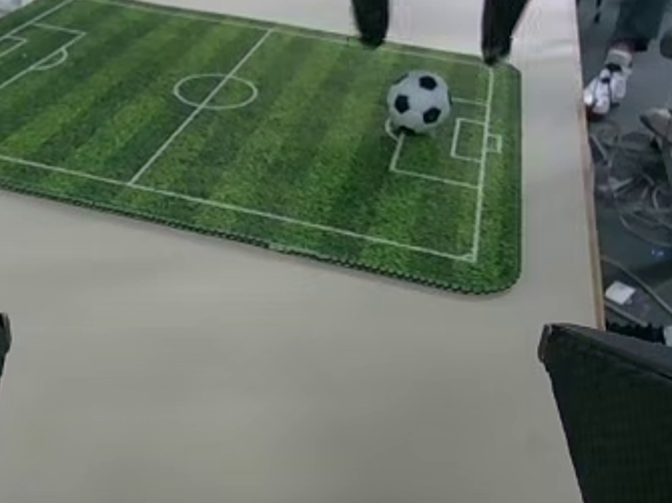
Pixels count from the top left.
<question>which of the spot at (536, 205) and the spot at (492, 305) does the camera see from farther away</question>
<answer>The spot at (536, 205).</answer>
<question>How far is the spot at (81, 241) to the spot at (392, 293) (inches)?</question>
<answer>3.4 inches.</answer>
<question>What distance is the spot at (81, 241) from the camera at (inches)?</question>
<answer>8.5 inches.</answer>
